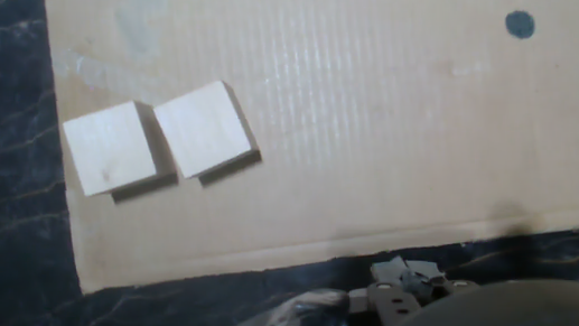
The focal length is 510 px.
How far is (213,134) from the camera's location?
0.34 m

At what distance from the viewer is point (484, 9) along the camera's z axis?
1.237 feet

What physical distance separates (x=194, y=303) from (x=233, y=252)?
4.8 cm

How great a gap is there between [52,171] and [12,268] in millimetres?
78

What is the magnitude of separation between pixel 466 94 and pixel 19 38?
0.34 m

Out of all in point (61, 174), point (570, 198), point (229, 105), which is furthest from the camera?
point (61, 174)

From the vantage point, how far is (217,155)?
1.099ft

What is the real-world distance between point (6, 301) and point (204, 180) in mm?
174

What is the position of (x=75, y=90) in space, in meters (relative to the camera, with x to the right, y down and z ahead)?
(-0.160, -0.055, 0.392)

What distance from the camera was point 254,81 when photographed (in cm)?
38.5

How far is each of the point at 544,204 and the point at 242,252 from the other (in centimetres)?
23.0

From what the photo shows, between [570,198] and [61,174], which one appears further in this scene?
[61,174]

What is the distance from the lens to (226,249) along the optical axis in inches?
15.11

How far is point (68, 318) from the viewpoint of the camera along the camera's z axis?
391 millimetres

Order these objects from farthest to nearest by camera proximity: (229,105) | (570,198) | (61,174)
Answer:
1. (61,174)
2. (570,198)
3. (229,105)

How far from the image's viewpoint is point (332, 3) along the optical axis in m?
0.38

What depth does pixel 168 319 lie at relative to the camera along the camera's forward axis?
0.39m

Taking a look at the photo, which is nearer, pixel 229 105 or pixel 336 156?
pixel 229 105

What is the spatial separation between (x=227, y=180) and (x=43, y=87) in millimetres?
159

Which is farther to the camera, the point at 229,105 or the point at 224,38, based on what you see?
the point at 224,38

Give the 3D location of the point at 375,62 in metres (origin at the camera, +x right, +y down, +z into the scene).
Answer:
(0.065, -0.076, 0.380)

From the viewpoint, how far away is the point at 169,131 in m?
0.34

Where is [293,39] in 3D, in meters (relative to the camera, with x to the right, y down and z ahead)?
(0.003, -0.093, 0.383)
